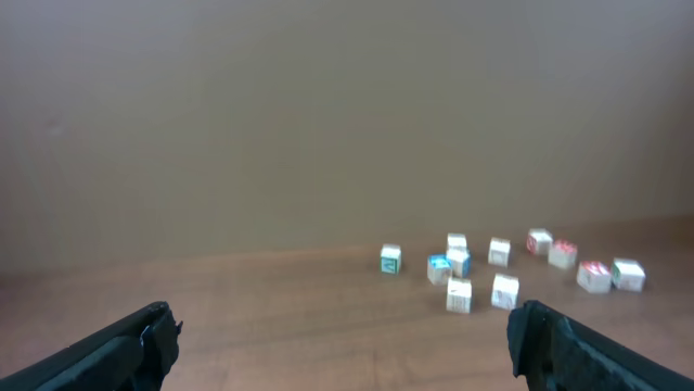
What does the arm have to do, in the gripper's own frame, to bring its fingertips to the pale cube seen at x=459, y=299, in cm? Go 14.9 cm to the right, 25.8 cm down and 29.1 cm forward.
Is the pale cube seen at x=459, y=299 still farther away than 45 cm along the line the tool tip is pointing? no
